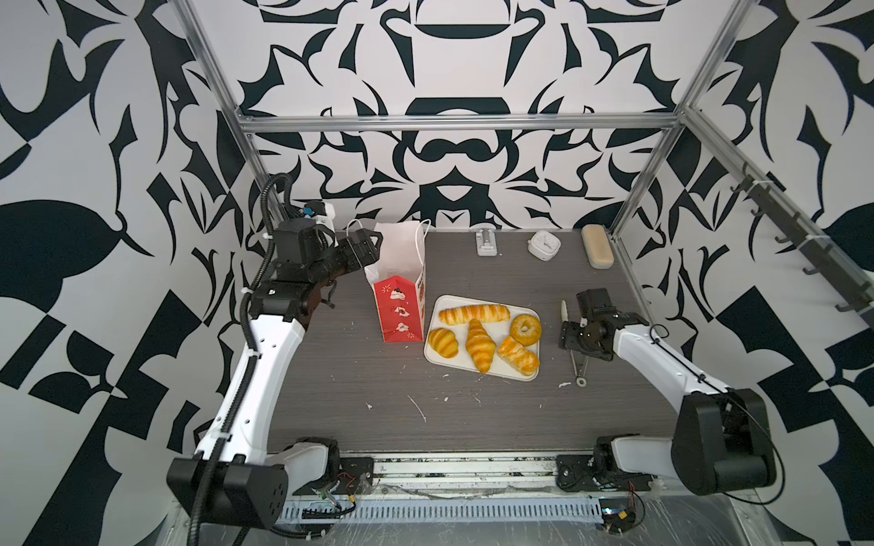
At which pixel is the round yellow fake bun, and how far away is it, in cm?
(444, 342), 90.8 cm
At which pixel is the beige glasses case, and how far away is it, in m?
(599, 252), 1.125 m
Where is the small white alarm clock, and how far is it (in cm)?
(543, 244), 115.3 cm
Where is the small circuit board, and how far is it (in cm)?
(620, 519), 71.1 cm
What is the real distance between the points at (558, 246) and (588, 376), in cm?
43.0
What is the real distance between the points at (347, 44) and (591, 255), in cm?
92.1
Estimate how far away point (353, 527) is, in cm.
69.3
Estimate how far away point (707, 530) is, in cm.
68.9
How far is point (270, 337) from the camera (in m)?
0.458
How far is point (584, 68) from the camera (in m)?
0.863
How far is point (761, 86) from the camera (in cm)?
72.4
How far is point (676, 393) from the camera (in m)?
0.482
